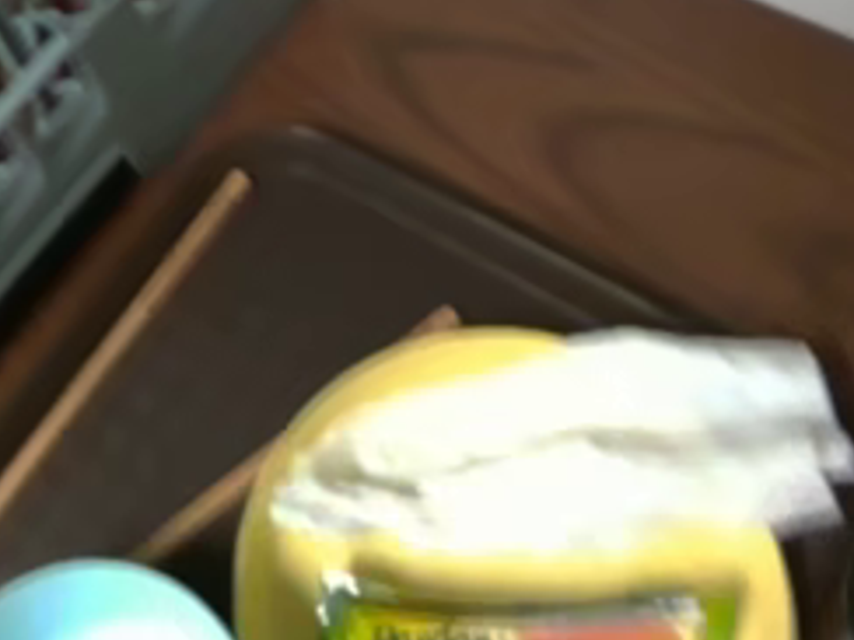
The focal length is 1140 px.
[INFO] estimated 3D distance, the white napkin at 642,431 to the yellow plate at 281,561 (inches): 5
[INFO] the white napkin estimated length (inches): 7
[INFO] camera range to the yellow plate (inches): 16
